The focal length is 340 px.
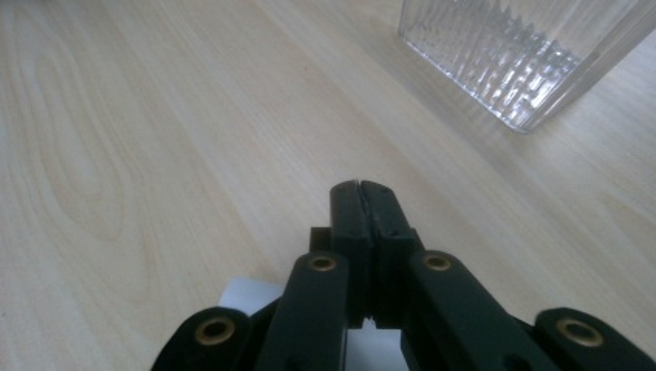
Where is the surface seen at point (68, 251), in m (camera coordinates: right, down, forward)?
(-0.103, 0.026, 0.133)

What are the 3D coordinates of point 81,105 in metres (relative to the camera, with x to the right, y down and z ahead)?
(-0.124, -0.040, 0.168)

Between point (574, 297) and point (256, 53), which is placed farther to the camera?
point (256, 53)

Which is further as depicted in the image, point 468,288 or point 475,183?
point 475,183

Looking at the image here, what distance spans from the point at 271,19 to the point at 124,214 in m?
0.142

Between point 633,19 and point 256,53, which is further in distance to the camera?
point 256,53

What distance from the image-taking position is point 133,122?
165mm

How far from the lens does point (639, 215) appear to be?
0.155 m

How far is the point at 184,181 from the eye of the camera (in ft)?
0.495

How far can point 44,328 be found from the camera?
12.0cm

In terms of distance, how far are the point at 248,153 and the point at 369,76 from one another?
81 mm

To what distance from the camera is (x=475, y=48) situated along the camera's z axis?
0.166 meters

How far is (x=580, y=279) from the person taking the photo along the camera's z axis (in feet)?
0.457

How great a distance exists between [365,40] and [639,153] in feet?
0.518

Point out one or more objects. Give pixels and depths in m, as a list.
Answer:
- white cylinder [249,296]: 0.103 m
- box [512,53]: 0.151 m

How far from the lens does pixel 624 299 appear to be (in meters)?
0.136

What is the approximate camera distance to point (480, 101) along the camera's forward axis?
0.181 meters

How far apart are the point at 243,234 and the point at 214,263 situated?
0.016 m
